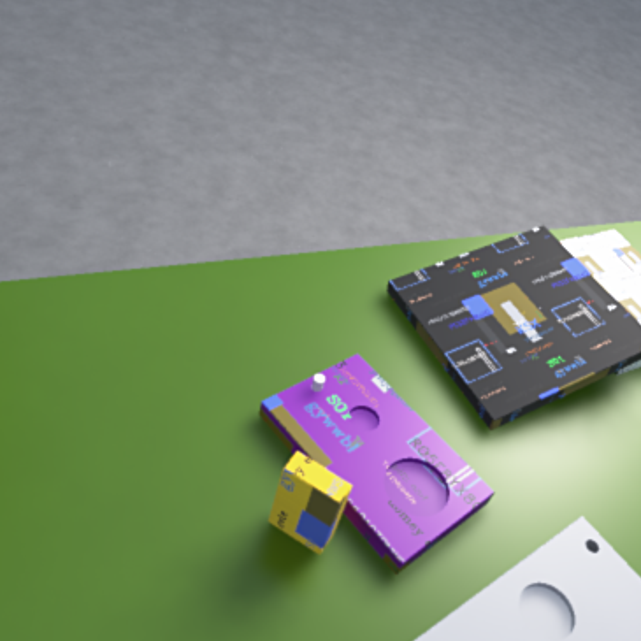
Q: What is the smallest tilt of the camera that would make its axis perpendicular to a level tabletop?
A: 46°
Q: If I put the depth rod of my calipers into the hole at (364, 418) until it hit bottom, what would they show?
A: 0.4 centimetres
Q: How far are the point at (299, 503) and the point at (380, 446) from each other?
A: 7.9 centimetres
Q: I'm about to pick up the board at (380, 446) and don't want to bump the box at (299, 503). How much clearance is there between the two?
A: 1.5 centimetres
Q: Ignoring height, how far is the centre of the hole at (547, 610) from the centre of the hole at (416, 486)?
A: 10.7 centimetres
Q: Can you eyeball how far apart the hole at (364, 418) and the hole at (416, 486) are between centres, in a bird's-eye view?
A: 5.5 centimetres
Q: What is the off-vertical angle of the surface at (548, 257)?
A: 79°
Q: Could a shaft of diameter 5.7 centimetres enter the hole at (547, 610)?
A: nope
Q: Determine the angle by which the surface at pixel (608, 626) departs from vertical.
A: 90°
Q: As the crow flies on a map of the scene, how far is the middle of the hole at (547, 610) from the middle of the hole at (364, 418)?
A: 16.0 centimetres
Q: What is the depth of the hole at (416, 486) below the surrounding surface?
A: 0.4 centimetres
